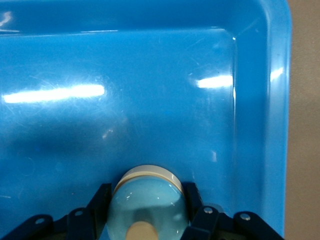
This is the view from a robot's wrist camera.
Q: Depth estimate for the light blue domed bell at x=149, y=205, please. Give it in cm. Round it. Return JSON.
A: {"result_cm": 13}
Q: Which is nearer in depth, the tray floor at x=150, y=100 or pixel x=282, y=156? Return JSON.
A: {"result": "pixel x=282, y=156"}
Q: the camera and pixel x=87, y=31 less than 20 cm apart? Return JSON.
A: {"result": true}
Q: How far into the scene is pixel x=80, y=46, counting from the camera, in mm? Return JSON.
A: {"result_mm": 151}
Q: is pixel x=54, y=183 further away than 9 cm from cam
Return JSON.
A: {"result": true}
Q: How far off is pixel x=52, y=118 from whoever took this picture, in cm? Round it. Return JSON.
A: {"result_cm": 16}
